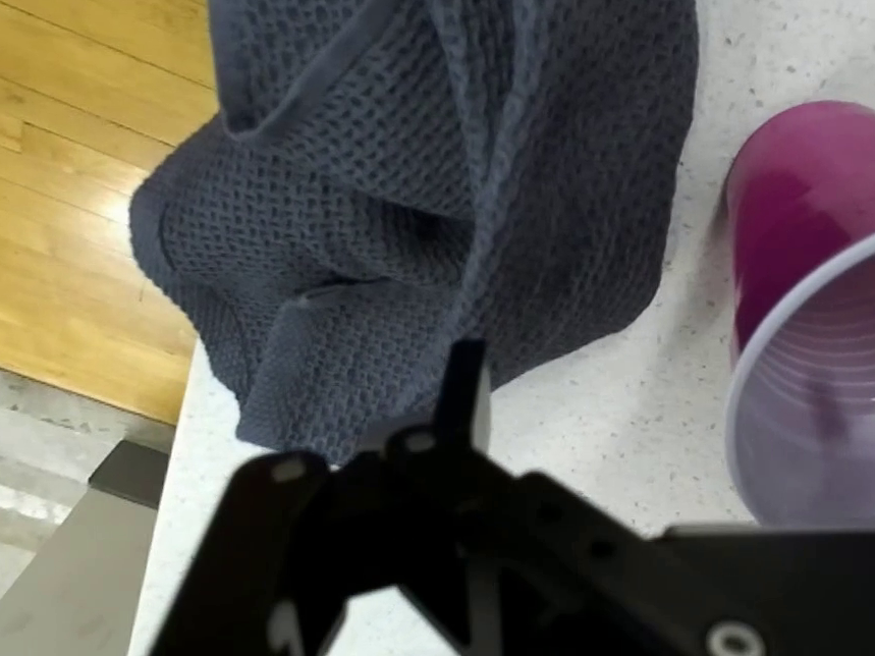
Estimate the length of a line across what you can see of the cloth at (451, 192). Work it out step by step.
Actual size ≈ 17.0 cm
Opposite edges: (137, 192), (672, 192)
Size in pixels = 672 - 137 = 535 px
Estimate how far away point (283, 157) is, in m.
0.19
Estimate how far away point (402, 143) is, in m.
0.19
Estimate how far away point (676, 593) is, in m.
0.07
